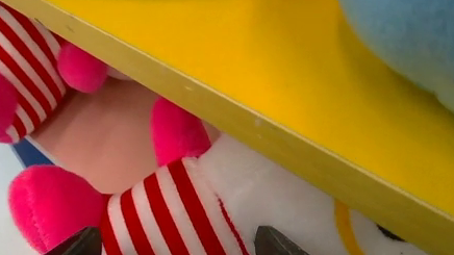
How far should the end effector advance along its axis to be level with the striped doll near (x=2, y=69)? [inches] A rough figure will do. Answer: 5in.
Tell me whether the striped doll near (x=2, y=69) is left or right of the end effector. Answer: Left.
